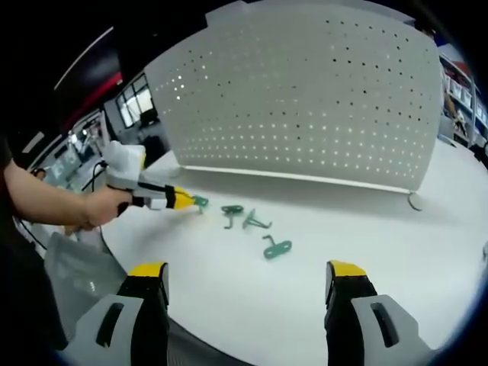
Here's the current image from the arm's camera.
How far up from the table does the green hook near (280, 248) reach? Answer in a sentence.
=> The green hook near (280, 248) stands 1.8 centimeters high.
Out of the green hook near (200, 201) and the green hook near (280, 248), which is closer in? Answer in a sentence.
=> Checking the green hook near (200, 201) against the green hook near (280, 248), the one with less depth is the green hook near (280, 248).
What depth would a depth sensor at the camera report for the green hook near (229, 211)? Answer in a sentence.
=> From the lens, the green hook near (229, 211) is about 31.8 centimeters away.
